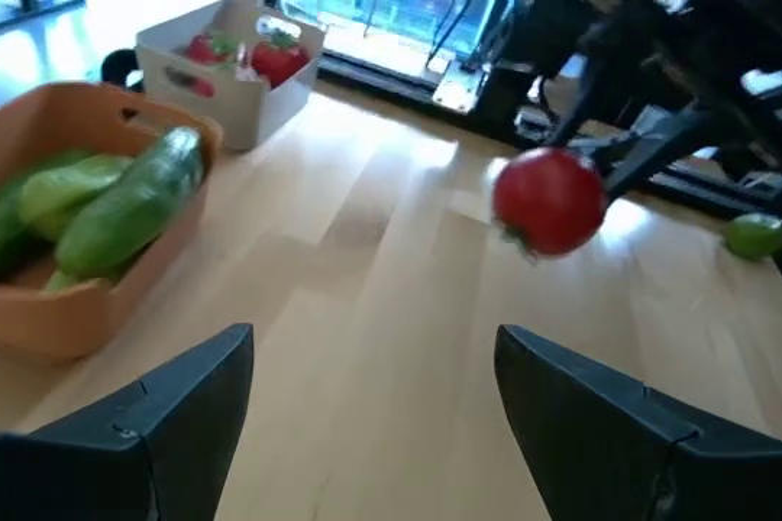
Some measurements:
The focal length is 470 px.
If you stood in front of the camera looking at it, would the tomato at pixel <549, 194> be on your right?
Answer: no
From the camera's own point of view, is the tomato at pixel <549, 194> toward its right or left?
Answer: right
